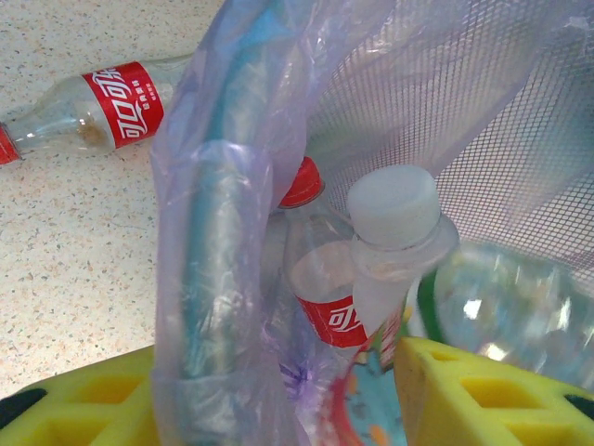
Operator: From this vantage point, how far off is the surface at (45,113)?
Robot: 268 millimetres
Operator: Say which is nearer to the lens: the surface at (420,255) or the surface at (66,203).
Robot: The surface at (420,255)
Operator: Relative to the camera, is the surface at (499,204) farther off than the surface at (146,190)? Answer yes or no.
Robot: No
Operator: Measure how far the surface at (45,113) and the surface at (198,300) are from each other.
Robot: 290 millimetres
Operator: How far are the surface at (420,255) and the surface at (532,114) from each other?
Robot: 107 millimetres
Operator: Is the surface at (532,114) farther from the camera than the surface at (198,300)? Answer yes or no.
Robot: Yes
